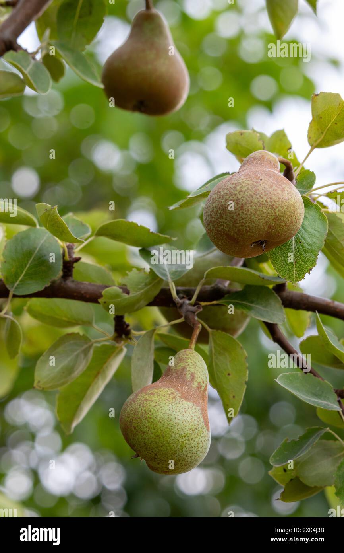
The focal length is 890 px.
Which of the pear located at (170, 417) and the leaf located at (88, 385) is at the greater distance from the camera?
The leaf

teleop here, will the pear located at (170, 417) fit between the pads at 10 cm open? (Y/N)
Y

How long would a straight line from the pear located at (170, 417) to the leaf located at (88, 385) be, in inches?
Approx. 7.3 in

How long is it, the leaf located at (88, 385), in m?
Approx. 0.077 m

